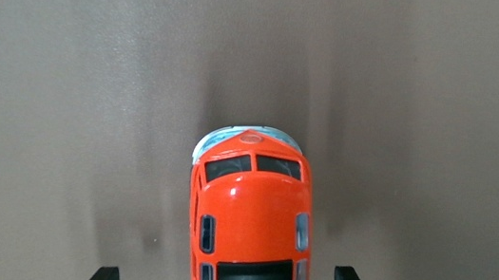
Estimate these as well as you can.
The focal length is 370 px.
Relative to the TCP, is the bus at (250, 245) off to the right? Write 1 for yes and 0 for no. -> 1
